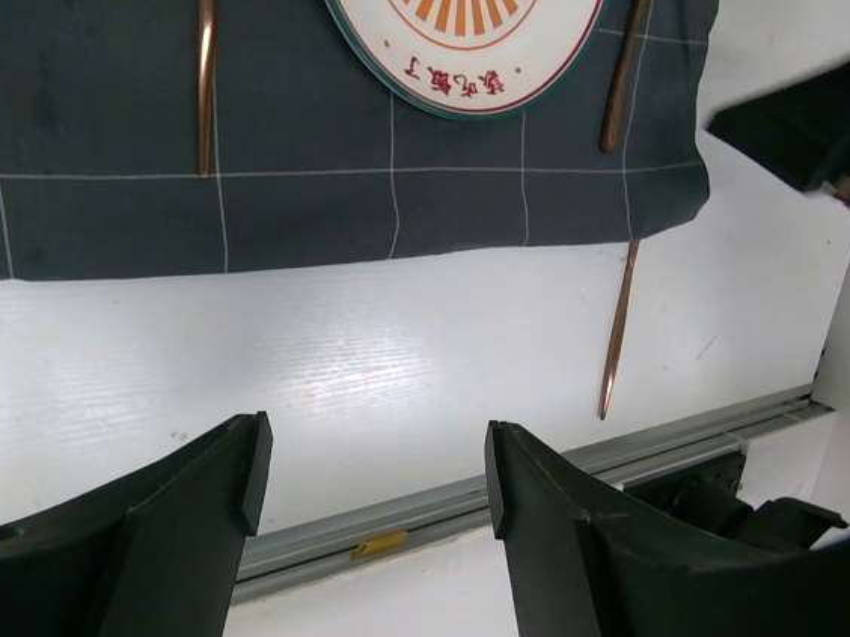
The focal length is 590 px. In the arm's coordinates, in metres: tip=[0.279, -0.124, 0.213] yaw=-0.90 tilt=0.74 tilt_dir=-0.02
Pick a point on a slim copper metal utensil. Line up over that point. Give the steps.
Slim copper metal utensil: pixel (205, 125)
Going straight down, the gripper lands at: (199, 286)
Offset right in the picture ~ 0.010 m
Offset up in the picture ~ 0.080 m
Picture right, in the arm's axes = (cos(yaw), sin(yaw)) = (cos(-0.90), sin(-0.90)) = (0.622, -0.783)
Picture up, in the arm's axes = (-sin(yaw), cos(yaw)) = (0.783, 0.622)
Move = offset right * picture right + offset up * picture up = 0.010 * (0.622, -0.783) + 0.080 * (0.783, 0.622) = (0.069, 0.042) m
New position = tip + move = (0.279, -0.124) + (0.069, 0.042) = (0.348, -0.082) m
Distance to move = sqrt(0.069**2 + 0.042**2) = 0.081 m
Lined up before the move (within 0.02 m)? 0.081 >= 0.02, so no
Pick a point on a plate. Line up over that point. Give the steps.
Plate: pixel (463, 57)
Going straight down, the gripper lands at: (199, 286)
Offset right in the picture ~ 0.156 m
Offset up in the picture ~ 0.120 m
Picture right, in the arm's axes = (cos(yaw), sin(yaw)) = (cos(-0.90), sin(-0.90)) = (0.622, -0.783)
Picture up, in the arm's axes = (-sin(yaw), cos(yaw)) = (0.783, 0.622)
Move = offset right * picture right + offset up * picture up = 0.156 * (0.622, -0.783) + 0.120 * (0.783, 0.622) = (0.191, -0.048) m
New position = tip + move = (0.279, -0.124) + (0.191, -0.048) = (0.470, -0.172) m
Distance to move = sqrt(0.191**2 + (-0.048)**2) = 0.197 m
Lined up before the move (within 0.02 m)? 0.197 >= 0.02, so no
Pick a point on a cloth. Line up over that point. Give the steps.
Cloth: pixel (68, 95)
Going straight down, the gripper lands at: (199, 286)
Offset right in the picture ~ -0.049 m
Offset up in the picture ~ 0.091 m
Picture right, in the arm's axes = (cos(yaw), sin(yaw)) = (cos(-0.90), sin(-0.90)) = (0.622, -0.783)
Picture up, in the arm's axes = (-sin(yaw), cos(yaw)) = (0.783, 0.622)
Move = offset right * picture right + offset up * picture up = -0.049 * (0.622, -0.783) + 0.091 * (0.783, 0.622) = (0.041, 0.095) m
New position = tip + move = (0.279, -0.124) + (0.041, 0.095) = (0.320, -0.029) m
Distance to move = sqrt(0.041**2 + 0.095**2) = 0.103 m
Lined up before the move (within 0.02 m)? 0.103 >= 0.02, so no
